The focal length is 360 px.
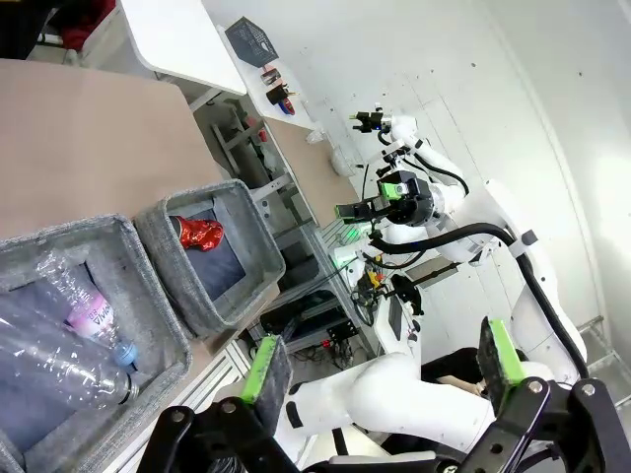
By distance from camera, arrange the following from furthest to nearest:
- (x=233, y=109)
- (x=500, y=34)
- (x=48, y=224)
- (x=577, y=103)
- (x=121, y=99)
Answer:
(x=233, y=109)
(x=500, y=34)
(x=577, y=103)
(x=121, y=99)
(x=48, y=224)

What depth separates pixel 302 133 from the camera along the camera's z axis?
201.4 cm

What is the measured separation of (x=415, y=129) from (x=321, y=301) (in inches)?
41.92

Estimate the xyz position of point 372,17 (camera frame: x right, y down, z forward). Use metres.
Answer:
(0.484, -1.918, 2.614)

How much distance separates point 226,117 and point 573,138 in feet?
9.72

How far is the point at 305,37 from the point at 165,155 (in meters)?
2.66

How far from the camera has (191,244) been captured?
0.62m

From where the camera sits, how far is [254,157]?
10.120 ft

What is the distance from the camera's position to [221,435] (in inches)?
3.40

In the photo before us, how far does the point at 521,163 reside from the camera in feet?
8.77

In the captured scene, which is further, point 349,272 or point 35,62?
point 349,272

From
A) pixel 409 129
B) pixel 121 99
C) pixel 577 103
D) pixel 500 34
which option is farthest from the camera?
pixel 500 34

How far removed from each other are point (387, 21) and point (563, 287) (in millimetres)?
2879

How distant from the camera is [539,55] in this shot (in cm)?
212.5

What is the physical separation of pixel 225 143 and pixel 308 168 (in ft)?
3.98

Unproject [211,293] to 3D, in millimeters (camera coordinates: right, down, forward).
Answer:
(-191, 94, 635)

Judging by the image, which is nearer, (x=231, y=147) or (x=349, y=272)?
(x=349, y=272)

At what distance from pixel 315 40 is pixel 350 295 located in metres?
2.26

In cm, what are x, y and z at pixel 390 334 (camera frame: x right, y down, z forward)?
(42.1, 51.8, 192.5)

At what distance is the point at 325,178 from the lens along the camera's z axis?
204.7cm

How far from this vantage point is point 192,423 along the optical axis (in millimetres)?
89

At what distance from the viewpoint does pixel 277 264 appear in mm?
760

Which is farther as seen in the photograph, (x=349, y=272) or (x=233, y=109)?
(x=233, y=109)
